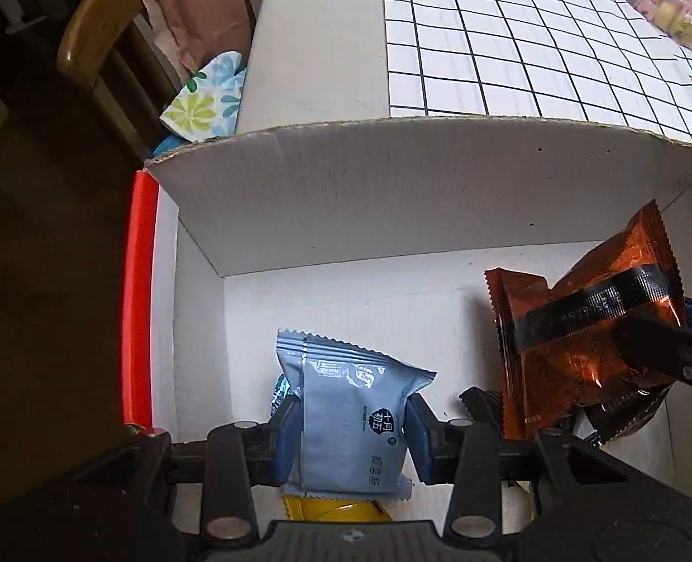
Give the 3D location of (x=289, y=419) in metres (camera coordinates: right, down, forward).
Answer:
(-0.016, 0.040, 0.116)

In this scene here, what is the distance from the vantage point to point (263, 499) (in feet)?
0.62

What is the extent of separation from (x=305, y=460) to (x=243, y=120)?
23.9 cm

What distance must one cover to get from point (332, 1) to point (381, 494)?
401mm

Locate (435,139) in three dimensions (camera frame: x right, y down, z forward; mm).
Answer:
(34, -55, 152)

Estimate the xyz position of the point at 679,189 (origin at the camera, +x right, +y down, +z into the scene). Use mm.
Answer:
(189, -55, 178)

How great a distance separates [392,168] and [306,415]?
101 mm

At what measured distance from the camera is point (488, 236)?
22.7cm

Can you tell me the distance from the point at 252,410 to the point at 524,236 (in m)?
0.18

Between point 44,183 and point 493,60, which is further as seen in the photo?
point 44,183

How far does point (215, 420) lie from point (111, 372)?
0.95 m

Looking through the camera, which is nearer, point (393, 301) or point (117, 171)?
point (393, 301)

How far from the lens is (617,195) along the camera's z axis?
0.19 meters

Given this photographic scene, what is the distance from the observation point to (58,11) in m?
1.59

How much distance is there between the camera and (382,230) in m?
0.21

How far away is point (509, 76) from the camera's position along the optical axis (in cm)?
29.9

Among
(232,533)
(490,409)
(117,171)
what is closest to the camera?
(232,533)

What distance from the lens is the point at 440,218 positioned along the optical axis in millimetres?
205

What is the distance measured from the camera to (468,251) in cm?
24.0

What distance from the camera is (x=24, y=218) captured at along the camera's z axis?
111.2 centimetres

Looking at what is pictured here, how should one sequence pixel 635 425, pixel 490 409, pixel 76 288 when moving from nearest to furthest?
pixel 635 425, pixel 490 409, pixel 76 288

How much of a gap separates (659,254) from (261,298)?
201 mm
